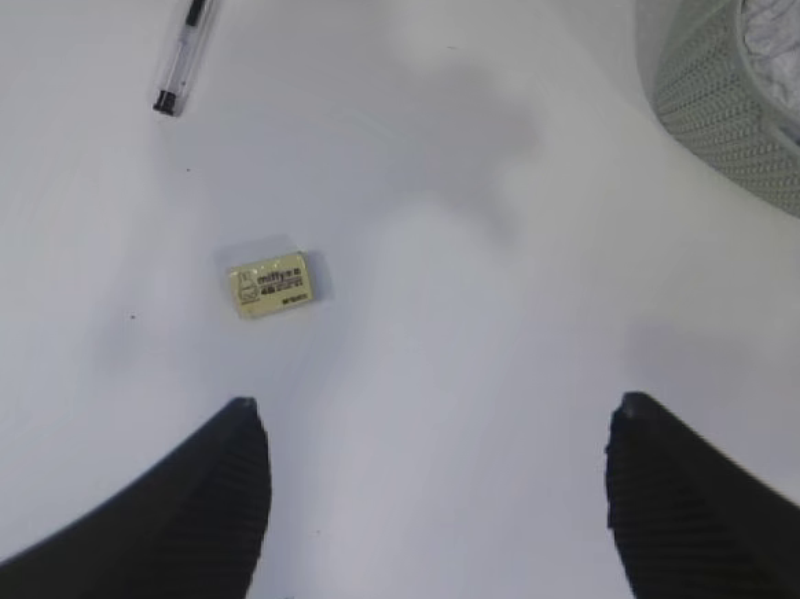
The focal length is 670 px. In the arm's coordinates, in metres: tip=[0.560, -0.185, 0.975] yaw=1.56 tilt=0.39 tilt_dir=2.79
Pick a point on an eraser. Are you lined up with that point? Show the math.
Eraser: at (271, 283)
Going straight down, the gripper lands at: (372, 307)
Gap right in the picture: about -0.043 m
Gap up in the picture: about 0.013 m
Picture right, in the arm's axes = (cos(yaw), sin(yaw)) = (cos(1.56), sin(1.56)) = (0.011, 1.000)
Picture up, in the arm's axes = (-sin(yaw), cos(yaw)) = (-1.000, 0.011)
Move = gap right * picture right + gap up * picture up = -0.043 * (0.011, 1.000) + 0.013 * (-1.000, 0.011) = (-0.013, -0.043) m
Target = tip + move = (0.560, -0.185) + (-0.013, -0.043) = (0.547, -0.228) m
Length of the move = sqrt((-0.013)^2 + (-0.043)^2) = 0.045 m
Lined up (within 0.02 m)? 0.045 >= 0.02, so no
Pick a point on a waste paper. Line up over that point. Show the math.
Waste paper: at (797, 26)
Going straight down, the gripper lands at: (372, 307)
Gap right in the picture: about 0.183 m
Gap up in the picture: about 0.122 m
Picture right, in the arm's axes = (cos(yaw), sin(yaw)) = (cos(1.56), sin(1.56)) = (0.011, 1.000)
Picture up, in the arm's axes = (-sin(yaw), cos(yaw)) = (-1.000, 0.011)
Move = gap right * picture right + gap up * picture up = 0.183 * (0.011, 1.000) + 0.122 * (-1.000, 0.011) = (-0.120, 0.184) m
Target = tip + move = (0.560, -0.185) + (-0.120, 0.184) = (0.440, -0.001) m
Length of the move = sqrt((-0.120)^2 + 0.184^2) = 0.220 m
Lined up before the move (within 0.02 m)? 0.220 >= 0.02, so no
